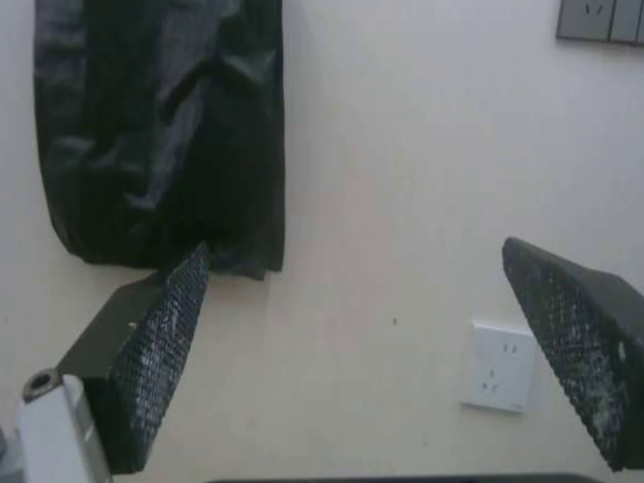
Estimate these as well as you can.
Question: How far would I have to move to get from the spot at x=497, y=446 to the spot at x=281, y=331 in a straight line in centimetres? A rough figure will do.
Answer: 34 centimetres

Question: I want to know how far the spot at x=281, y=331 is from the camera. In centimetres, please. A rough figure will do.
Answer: 50 centimetres

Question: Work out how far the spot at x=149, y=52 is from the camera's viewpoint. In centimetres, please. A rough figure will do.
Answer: 40 centimetres

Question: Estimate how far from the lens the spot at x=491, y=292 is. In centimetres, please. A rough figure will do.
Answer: 47 centimetres

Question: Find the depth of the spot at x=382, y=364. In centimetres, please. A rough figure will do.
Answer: 50 centimetres

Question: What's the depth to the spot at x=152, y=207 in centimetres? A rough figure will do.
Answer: 43 centimetres

